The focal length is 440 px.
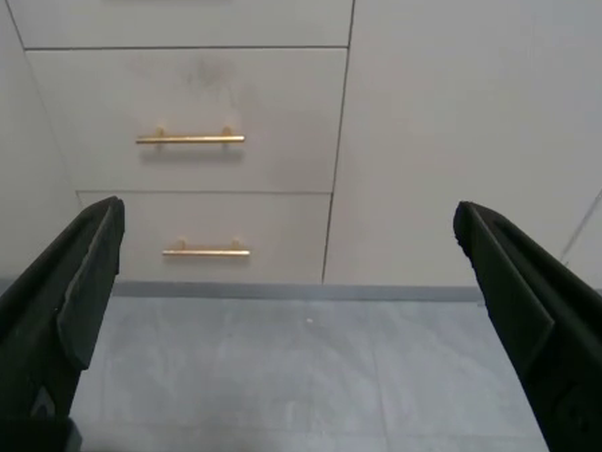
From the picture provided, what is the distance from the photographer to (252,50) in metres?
0.538

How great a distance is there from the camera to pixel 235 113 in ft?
1.958

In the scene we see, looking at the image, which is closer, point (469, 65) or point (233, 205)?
point (469, 65)

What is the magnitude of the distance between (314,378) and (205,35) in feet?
1.838

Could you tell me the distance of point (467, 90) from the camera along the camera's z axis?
1.946ft

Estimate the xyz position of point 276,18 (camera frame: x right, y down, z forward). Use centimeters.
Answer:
(-2.9, -24.4, 51.2)

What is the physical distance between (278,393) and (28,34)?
2.084ft

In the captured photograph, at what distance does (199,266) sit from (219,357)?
0.575 ft

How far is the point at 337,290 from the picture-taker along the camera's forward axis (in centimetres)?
89.8

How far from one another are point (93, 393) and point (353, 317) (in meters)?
0.482

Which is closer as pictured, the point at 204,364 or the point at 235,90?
the point at 235,90

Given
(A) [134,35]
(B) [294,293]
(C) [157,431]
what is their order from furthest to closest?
1. (B) [294,293]
2. (C) [157,431]
3. (A) [134,35]

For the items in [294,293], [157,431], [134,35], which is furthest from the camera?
[294,293]

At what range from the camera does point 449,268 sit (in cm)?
85.9

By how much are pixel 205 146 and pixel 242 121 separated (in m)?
0.070

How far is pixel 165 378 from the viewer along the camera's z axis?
0.740 meters

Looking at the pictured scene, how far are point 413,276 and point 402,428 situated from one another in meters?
0.281

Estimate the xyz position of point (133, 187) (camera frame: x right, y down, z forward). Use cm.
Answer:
(-26.9, -6.3, 68.3)

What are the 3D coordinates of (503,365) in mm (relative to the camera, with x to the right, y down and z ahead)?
(347, 241, 793)

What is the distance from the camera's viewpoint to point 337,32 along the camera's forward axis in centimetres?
52.8

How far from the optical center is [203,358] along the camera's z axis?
2.526 feet

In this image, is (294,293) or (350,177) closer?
(350,177)

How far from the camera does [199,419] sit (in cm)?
69.5
